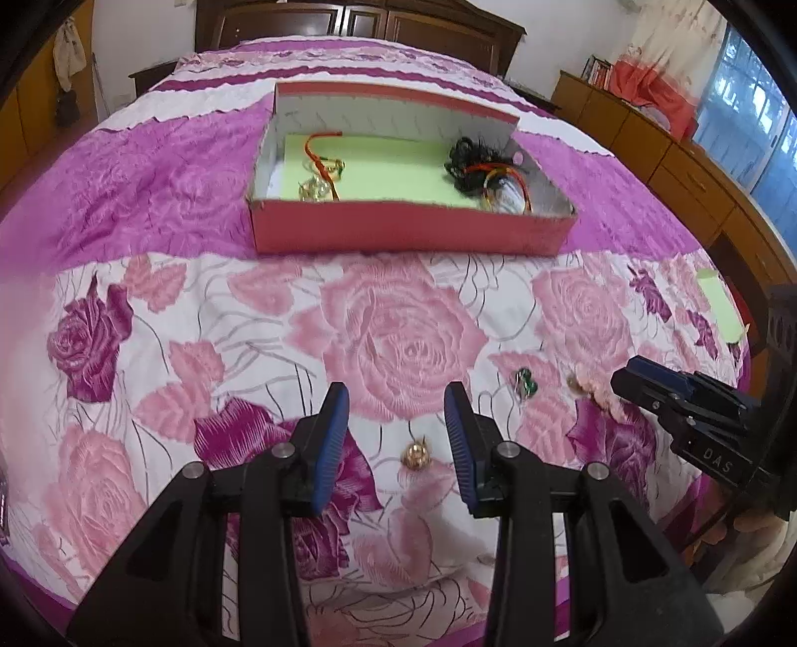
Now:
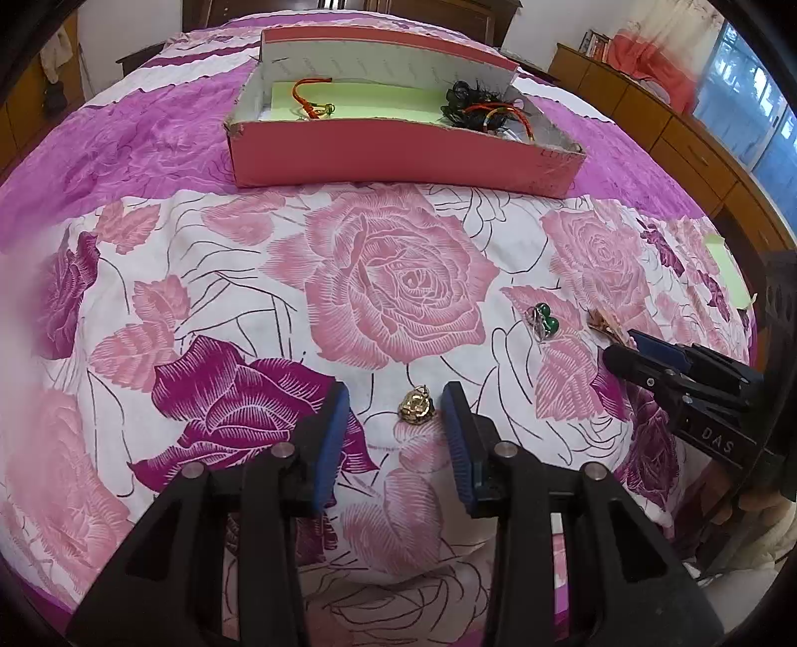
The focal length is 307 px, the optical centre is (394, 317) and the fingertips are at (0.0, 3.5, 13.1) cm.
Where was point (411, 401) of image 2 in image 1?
[411, 450]
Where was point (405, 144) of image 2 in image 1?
[409, 221]
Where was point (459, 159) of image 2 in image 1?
[457, 231]
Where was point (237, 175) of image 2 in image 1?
[257, 242]
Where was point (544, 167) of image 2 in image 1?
[537, 232]
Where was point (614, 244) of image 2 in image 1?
[601, 299]
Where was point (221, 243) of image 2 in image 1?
[248, 314]
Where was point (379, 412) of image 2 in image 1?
[386, 458]
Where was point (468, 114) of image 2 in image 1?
[470, 173]
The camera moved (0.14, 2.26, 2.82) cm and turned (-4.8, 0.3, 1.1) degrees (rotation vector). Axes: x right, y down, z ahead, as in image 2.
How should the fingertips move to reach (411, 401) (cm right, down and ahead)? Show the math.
Match in image 1: (411, 450)
Lens distortion: too large to triangulate
Estimated depth ≈ 11.5 cm
Right of the camera = (x - centre x) · depth / focal length = (411 - 394) · 11.5 / 307 = 0.6 cm
Down from the camera = (y - centre y) · depth / focal length = (401 - 317) · 11.5 / 307 = 3.1 cm
From the fingertips = (right, down, depth) - fingertips = (0.6, 3.1, 11.5) - (0.0, 3.5, 13.1) = (0.6, -0.4, -1.6) cm
Between the fingers? yes
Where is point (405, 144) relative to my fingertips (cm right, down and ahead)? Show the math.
Match in image 1: (409, 221)
Lens distortion: too large to triangulate
Estimated depth ≈ 16.0 cm
Right of the camera ≈ 0.7 cm
Down from the camera ≈ -10.2 cm
From the fingertips = (right, down, depth) - fingertips = (0.7, -10.2, 16.0) - (0.0, 3.5, 13.1) = (0.7, -13.7, 2.9) cm
Between the fingers? no
